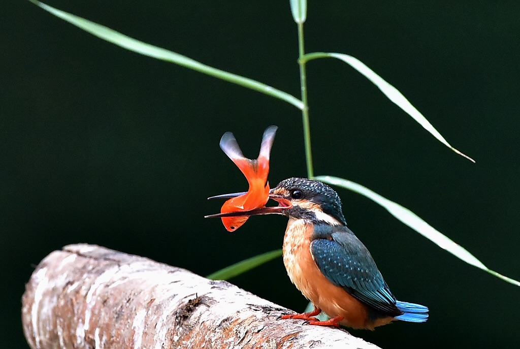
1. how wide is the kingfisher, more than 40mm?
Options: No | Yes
Yes
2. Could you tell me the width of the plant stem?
3mm
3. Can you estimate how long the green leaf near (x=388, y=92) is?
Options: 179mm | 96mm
96mm
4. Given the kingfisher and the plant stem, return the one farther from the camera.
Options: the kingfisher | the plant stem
the plant stem
